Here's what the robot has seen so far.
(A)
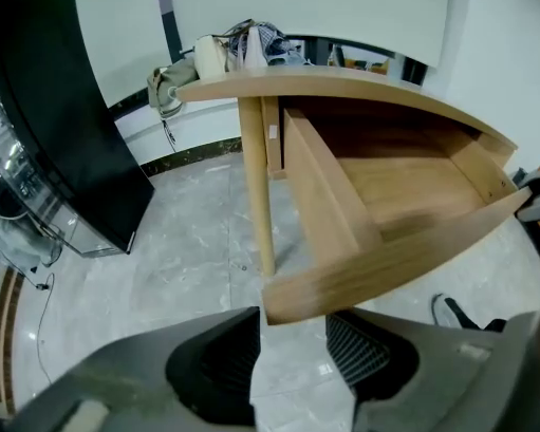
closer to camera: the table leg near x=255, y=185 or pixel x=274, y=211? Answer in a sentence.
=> The table leg near x=255, y=185 and pixel x=274, y=211 differ in depth, and the closer of them is the table leg near x=255, y=185.
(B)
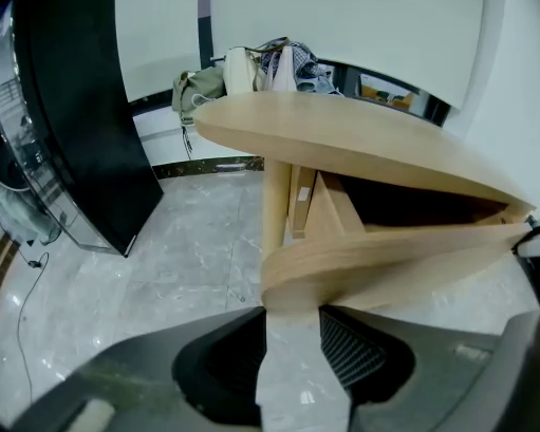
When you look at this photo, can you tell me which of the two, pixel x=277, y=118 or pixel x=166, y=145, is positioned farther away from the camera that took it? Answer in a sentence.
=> Of pixel x=277, y=118 and pixel x=166, y=145, the more remote from the camera is pixel x=166, y=145.
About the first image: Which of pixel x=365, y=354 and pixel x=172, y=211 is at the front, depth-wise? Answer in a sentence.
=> Of the two, pixel x=365, y=354 and pixel x=172, y=211, the one nearest the camera is pixel x=365, y=354.
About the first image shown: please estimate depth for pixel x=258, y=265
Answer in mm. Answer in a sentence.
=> The z-distance from the camera to pixel x=258, y=265 is 488mm.
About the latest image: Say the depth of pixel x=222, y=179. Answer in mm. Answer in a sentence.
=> Seen from the camera, pixel x=222, y=179 lies at a depth of 904mm.
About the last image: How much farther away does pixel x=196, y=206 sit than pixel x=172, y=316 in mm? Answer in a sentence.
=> Relative to pixel x=172, y=316, pixel x=196, y=206 is further back by 346mm.
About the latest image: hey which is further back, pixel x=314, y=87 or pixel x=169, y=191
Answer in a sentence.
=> Of pixel x=314, y=87 and pixel x=169, y=191, the one with the larger depth is pixel x=169, y=191.
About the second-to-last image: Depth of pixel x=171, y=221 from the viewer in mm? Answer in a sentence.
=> Along the camera's viewing axis, pixel x=171, y=221 is 661mm out.
